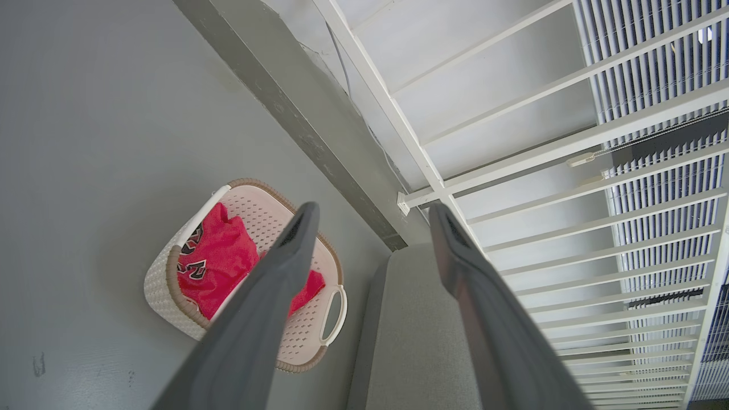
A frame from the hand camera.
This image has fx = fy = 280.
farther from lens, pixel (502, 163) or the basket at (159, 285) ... pixel (502, 163)
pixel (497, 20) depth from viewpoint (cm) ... 82.0
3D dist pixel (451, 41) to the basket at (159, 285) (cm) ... 97.8
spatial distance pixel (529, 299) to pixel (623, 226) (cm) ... 51.9
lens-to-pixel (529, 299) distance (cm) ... 128.6
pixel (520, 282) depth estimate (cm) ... 125.6
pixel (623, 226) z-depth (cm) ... 96.7
